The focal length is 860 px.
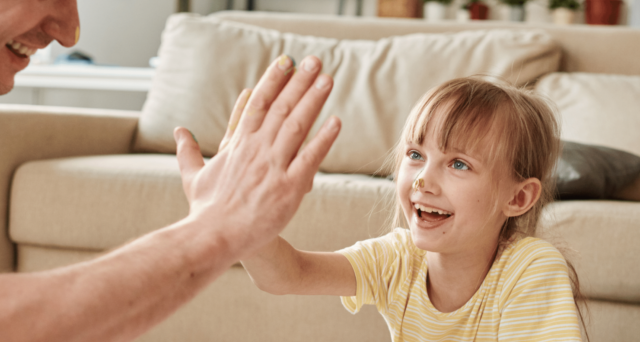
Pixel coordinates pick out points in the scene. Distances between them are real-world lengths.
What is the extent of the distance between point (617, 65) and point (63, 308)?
7.42 feet

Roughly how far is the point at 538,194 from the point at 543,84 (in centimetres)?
128

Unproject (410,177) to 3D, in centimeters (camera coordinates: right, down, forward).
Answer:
(12, 1, 116)

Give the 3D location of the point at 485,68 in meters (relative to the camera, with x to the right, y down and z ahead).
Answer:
(0.47, -0.29, 2.43)

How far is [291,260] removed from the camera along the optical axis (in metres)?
1.10

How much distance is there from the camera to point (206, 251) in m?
0.72

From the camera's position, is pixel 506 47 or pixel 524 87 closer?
pixel 524 87

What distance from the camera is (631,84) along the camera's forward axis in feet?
7.49

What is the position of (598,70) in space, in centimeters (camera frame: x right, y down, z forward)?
(85, -31, 260)

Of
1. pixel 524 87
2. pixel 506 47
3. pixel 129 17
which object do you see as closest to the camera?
pixel 524 87

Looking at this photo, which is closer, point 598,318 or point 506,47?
point 598,318

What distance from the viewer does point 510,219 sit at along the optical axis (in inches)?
49.1

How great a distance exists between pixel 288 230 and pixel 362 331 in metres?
0.26

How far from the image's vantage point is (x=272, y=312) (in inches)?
73.0

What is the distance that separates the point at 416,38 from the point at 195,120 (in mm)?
701

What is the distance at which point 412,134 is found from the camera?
119cm

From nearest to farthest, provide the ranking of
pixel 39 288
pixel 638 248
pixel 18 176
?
pixel 39 288
pixel 638 248
pixel 18 176

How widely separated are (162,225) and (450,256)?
0.88 meters

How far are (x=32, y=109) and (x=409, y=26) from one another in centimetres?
119

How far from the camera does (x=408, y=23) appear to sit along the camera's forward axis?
9.18 ft

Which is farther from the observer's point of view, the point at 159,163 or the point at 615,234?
the point at 159,163

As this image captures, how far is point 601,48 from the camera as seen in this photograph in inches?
102

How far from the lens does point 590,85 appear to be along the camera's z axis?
90.9 inches
